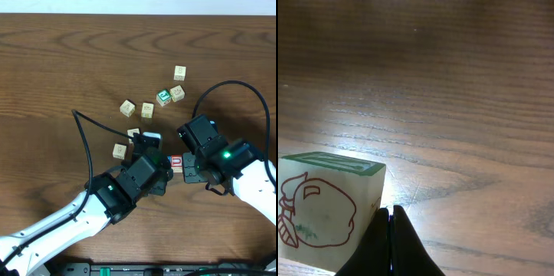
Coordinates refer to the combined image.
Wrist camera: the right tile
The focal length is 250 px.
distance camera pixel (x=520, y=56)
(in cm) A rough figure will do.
18 cm
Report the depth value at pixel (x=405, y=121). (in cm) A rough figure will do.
18 cm
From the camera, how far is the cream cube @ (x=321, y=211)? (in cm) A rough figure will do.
7 cm
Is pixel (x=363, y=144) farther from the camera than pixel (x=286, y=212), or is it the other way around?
pixel (x=363, y=144)
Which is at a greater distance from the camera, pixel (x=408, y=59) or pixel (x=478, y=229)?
pixel (x=478, y=229)
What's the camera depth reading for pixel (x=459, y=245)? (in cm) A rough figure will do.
20 cm
